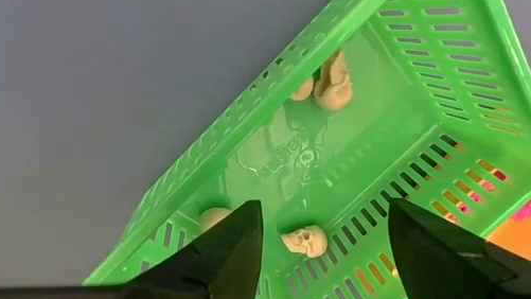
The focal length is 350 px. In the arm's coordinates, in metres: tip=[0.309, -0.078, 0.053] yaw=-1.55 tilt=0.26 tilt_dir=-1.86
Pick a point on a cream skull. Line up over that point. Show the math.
Cream skull: at (306, 241)
Spot straight below the gripper: (283, 151)
Error right in the image ~ 0.009 m
Error up in the image ~ -0.046 m
Image right, in the arm's axes = (cos(yaw), sin(yaw)) = (cos(-1.55), sin(-1.55)) = (0.021, -1.000)
Image up, in the arm's axes = (-sin(yaw), cos(yaw)) = (1.000, 0.021)
Move = error right * image right + error up * image up = 0.009 * (0.021, -1.000) + (-0.046) * (1.000, 0.021) = (-0.046, -0.010) m
Goal = tip + move = (0.309, -0.078) + (-0.046, -0.010) = (0.263, -0.088) m
Length of the move = sqrt((-0.046)**2 + (-0.010)**2) = 0.047 m
Lined up to begin with (within 0.02 m)? 0.047 >= 0.02, so no
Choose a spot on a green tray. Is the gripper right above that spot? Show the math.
Green tray: at (440, 138)
Spot straight below the gripper: (283, 151)
Error right in the image ~ 0.081 m
Error up in the image ~ -0.001 m
Image right, in the arm's axes = (cos(yaw), sin(yaw)) = (cos(-1.55), sin(-1.55)) = (0.021, -1.000)
Image up, in the arm's axes = (-sin(yaw), cos(yaw)) = (1.000, 0.021)
Move = error right * image right + error up * image up = 0.081 * (0.021, -1.000) + (-0.001) * (1.000, 0.021) = (0.001, -0.081) m
Goal = tip + move = (0.309, -0.078) + (0.001, -0.081) = (0.310, -0.159) m
Length of the move = sqrt(0.001**2 + (-0.081)**2) = 0.081 m
Lined up (within 0.02 m)? 0.081 >= 0.02, so no
